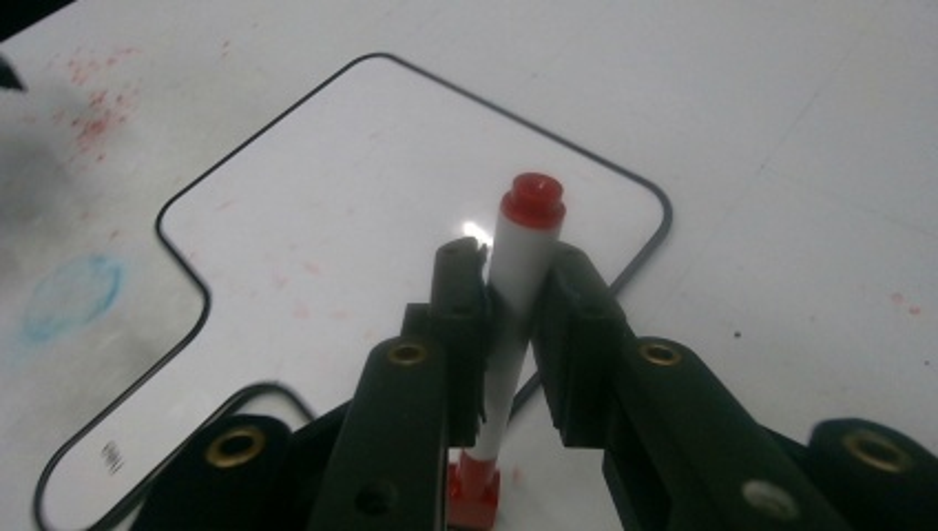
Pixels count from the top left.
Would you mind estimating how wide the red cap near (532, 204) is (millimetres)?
That'd be about 10 millimetres.
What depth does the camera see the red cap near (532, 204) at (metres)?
Depth: 0.08 metres.
